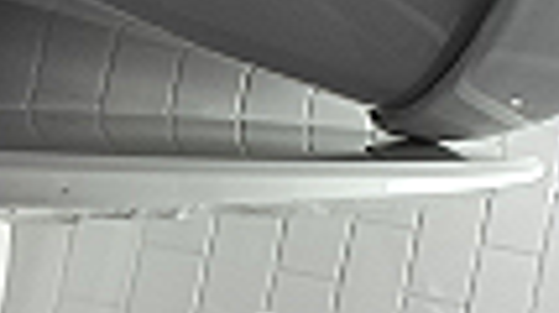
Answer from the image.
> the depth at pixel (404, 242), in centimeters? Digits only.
51.9
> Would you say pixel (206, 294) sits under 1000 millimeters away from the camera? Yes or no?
yes
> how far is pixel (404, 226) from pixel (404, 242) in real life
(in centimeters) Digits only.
1.8
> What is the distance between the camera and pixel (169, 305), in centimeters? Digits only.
56.6
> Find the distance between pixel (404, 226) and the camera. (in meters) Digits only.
0.520
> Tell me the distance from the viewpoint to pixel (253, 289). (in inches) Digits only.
21.4
